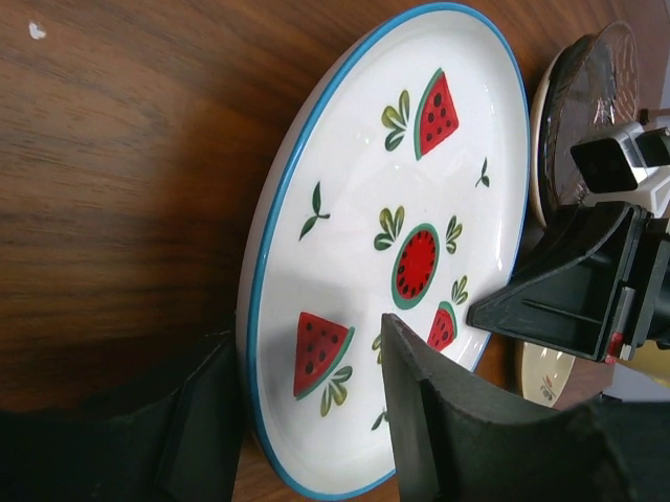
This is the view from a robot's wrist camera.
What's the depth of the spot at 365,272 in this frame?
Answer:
16.7 cm
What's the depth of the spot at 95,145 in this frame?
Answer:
11.1 cm
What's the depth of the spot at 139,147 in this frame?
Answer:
11.9 cm
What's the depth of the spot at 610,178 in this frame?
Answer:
28.6 cm
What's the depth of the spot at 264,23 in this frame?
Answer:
14.2 cm
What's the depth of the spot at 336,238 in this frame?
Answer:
14.9 cm
